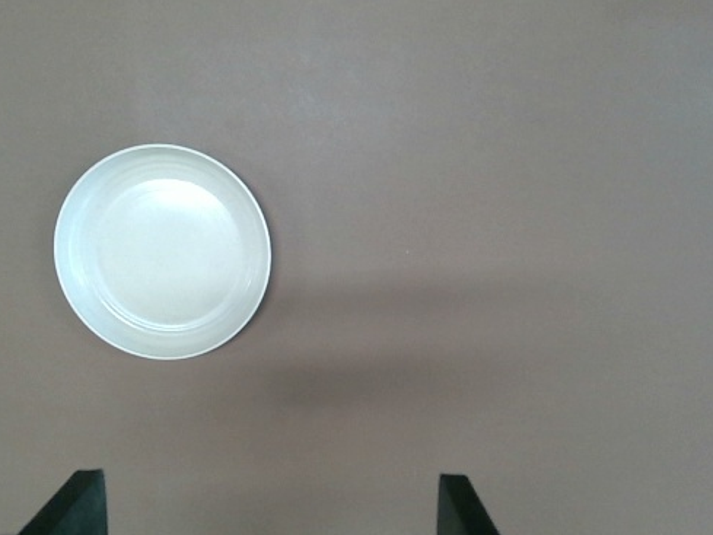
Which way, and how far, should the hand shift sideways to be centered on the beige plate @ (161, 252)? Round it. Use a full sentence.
Relative to the jaws, the side-to-side position of the beige plate @ (161, 252) is 5in to the left.
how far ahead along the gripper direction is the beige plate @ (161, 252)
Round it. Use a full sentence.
The forward offset of the beige plate @ (161, 252) from the gripper's fingertips along the tool axis is 15in.
